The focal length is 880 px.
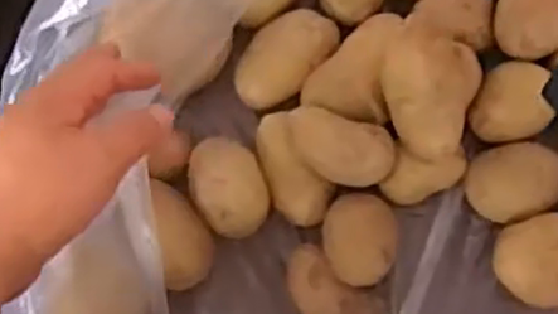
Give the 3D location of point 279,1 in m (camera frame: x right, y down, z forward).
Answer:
(0.000, -0.105, 0.600)

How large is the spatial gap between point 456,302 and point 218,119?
20.3cm

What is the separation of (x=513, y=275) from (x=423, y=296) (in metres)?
0.061

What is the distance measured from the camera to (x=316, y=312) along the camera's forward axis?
1.833 ft

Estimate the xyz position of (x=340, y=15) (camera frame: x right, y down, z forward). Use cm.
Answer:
(4.2, -9.6, 59.6)

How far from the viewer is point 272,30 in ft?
1.944

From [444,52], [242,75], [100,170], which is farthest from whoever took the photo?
[242,75]

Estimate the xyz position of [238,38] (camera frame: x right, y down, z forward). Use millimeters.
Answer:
(-27, -81, 602)

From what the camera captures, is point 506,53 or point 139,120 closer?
point 139,120

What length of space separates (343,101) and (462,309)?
15.8 centimetres

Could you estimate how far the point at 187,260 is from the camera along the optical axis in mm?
556

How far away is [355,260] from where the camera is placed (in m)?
0.544

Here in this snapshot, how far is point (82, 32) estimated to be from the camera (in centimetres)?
52.3

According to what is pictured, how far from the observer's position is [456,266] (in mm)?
579

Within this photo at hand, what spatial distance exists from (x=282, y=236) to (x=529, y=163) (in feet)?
0.559

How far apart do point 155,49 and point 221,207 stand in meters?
0.107

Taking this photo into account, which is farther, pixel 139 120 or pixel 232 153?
pixel 232 153

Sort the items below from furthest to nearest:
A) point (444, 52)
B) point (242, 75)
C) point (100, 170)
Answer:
point (242, 75) > point (444, 52) > point (100, 170)

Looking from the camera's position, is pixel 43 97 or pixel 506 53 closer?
pixel 43 97

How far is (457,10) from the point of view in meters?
0.579

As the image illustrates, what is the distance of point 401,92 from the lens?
1.738 feet

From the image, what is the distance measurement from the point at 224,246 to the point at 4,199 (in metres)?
0.211

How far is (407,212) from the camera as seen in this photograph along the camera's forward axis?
0.579 metres
